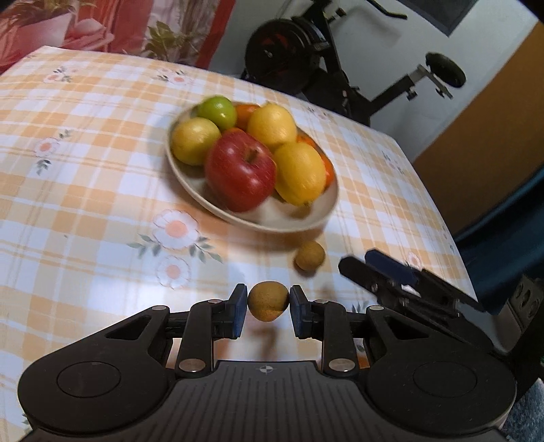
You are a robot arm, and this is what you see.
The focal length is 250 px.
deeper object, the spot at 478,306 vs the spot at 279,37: the spot at 279,37
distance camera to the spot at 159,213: 20 cm
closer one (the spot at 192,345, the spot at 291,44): the spot at 192,345
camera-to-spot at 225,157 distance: 19 cm
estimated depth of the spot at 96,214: 17 cm
